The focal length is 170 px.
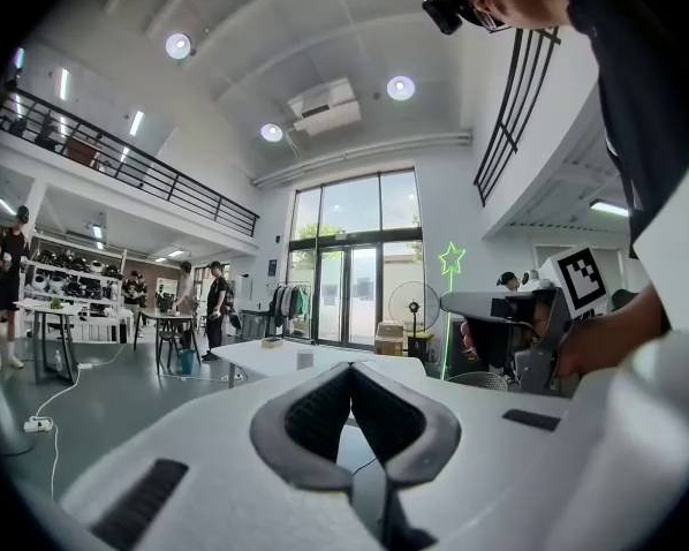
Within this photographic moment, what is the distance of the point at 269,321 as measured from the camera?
171.06 inches

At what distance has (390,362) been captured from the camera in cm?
99.8

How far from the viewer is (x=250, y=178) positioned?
16.689 ft

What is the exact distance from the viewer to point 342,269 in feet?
14.459

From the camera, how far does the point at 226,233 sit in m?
4.150

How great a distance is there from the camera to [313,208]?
5.130m

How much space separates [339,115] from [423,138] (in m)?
2.151

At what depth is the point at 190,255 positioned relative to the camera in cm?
480.0

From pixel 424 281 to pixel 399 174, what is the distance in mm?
3023

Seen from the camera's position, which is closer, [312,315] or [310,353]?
[310,353]

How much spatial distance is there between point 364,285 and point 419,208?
2.298 metres

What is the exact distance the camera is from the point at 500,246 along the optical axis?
9.548 feet

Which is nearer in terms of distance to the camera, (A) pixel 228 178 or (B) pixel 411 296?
(B) pixel 411 296

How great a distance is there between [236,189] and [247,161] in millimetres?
1084

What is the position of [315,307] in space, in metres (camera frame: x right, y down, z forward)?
(-0.773, 0.833, 4.486)

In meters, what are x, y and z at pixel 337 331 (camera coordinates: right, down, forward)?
(-0.191, 1.402, 4.228)

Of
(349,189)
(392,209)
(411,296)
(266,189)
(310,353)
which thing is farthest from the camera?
(266,189)

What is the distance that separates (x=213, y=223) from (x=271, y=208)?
203.7 centimetres

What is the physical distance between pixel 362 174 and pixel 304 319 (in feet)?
14.311

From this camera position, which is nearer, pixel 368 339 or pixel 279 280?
pixel 368 339

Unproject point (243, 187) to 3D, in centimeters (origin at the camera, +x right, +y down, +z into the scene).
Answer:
(-331.7, -290.2, 492.7)

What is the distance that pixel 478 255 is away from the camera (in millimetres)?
3088

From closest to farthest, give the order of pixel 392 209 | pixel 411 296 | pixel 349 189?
pixel 411 296
pixel 392 209
pixel 349 189
